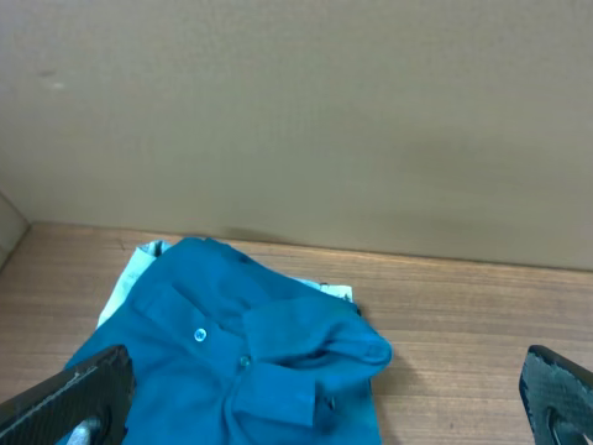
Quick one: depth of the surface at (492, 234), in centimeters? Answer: Around 45.9cm.
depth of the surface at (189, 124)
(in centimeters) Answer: Around 39.4cm.
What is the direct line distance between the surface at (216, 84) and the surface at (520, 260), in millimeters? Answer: Around 422mm.
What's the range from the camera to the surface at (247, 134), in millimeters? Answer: Around 391mm.
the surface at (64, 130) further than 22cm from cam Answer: Yes.
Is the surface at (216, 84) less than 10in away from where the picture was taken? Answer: No.
